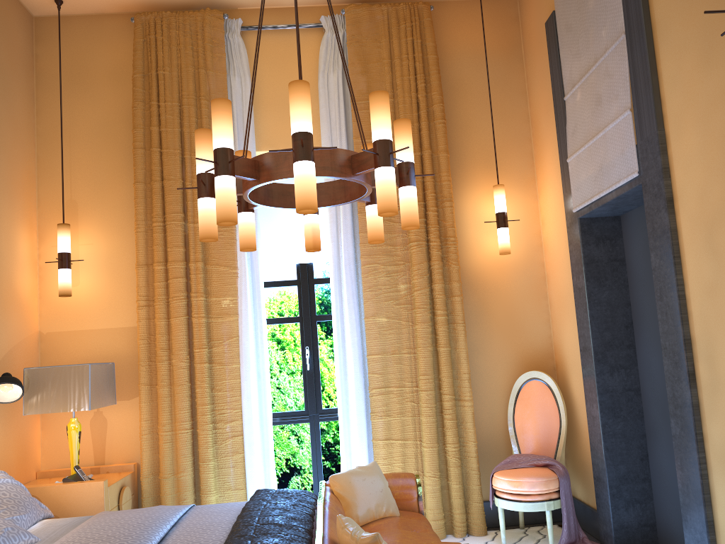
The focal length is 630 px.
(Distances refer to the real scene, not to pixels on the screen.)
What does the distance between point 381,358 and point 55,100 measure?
324 centimetres

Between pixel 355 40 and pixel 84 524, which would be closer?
pixel 84 524

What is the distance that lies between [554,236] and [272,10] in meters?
2.88

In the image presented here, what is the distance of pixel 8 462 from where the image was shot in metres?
4.15

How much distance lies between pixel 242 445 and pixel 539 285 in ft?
8.46

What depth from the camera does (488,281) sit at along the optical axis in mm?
4928

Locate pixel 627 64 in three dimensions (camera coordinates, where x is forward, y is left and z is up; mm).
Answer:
(3401, -1436, 1197)

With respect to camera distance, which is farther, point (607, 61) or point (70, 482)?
point (70, 482)

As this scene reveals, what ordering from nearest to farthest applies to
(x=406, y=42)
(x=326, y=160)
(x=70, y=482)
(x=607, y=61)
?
1. (x=326, y=160)
2. (x=607, y=61)
3. (x=70, y=482)
4. (x=406, y=42)

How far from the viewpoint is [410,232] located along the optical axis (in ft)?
15.6

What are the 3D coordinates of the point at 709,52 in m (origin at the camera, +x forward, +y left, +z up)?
(2.76, -1.52, 1.02)

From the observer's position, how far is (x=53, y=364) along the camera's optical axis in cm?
469

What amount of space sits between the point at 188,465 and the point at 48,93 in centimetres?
306

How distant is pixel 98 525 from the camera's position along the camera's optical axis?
313cm

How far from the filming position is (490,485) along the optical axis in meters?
4.36

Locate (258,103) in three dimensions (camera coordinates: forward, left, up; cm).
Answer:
(499, 83, 145)

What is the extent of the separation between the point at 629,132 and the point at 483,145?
175 cm

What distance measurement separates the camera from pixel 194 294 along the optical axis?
15.1ft

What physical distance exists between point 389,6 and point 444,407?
313 centimetres

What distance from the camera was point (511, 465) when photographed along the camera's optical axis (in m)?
4.35

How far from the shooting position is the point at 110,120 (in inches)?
193

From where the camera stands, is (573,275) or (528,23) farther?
(528,23)

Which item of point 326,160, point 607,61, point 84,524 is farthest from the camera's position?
point 607,61
